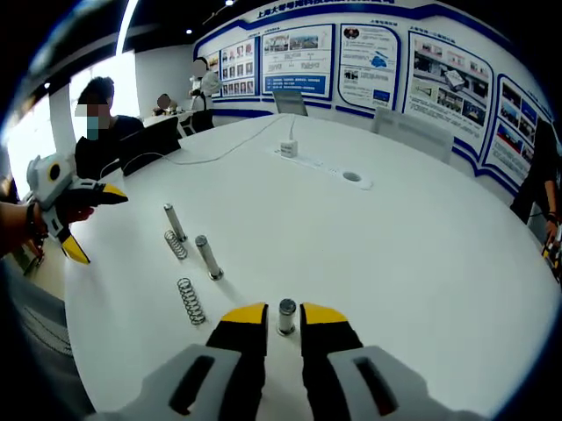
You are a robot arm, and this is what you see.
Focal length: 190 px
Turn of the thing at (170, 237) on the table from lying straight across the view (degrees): 41
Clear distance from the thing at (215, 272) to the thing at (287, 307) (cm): 8
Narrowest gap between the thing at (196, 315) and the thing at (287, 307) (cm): 7
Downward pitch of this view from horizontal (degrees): 38
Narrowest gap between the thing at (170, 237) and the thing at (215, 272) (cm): 5
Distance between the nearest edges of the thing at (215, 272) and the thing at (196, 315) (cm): 2
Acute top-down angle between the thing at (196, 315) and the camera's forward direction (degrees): 35
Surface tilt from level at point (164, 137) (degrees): 73
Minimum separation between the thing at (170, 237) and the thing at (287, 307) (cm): 14
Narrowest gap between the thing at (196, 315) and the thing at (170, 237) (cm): 3
